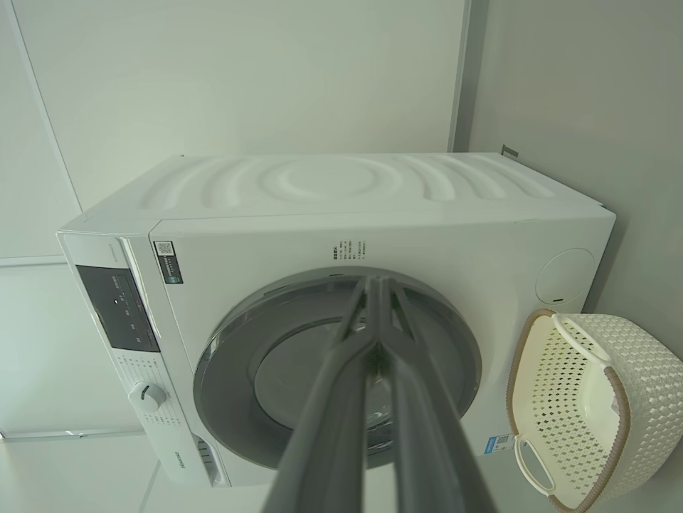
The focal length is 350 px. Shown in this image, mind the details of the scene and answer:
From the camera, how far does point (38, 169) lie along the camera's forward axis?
3.050 ft

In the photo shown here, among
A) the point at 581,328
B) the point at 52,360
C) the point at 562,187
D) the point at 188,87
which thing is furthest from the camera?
the point at 52,360

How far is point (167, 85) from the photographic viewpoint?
0.88 meters

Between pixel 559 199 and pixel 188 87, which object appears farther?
pixel 188 87

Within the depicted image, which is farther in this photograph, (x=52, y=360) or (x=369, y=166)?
(x=52, y=360)

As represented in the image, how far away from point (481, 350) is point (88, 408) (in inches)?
54.96

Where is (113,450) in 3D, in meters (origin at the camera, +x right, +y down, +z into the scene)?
(-0.809, 0.689, 1.253)

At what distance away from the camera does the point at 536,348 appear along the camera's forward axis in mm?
572

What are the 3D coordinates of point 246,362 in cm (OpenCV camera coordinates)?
(-13.7, 15.4, 51.3)

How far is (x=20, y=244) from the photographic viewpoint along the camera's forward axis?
100.9cm

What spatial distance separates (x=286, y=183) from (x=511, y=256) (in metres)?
0.39

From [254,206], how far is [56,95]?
74.6 cm

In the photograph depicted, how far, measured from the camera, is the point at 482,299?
533 millimetres

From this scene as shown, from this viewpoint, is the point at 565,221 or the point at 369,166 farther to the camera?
the point at 369,166

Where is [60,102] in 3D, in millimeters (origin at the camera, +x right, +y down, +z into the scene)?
(-697, -381, 877)

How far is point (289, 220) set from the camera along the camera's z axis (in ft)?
1.58

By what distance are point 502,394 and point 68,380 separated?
1377mm

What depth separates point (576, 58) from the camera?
0.58m

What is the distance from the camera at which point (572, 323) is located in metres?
0.46

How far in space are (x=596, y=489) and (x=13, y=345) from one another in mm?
1552

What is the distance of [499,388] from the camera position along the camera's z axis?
2.094 feet

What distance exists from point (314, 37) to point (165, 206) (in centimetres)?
60.5

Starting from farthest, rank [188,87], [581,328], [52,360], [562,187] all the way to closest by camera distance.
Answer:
[52,360]
[188,87]
[562,187]
[581,328]
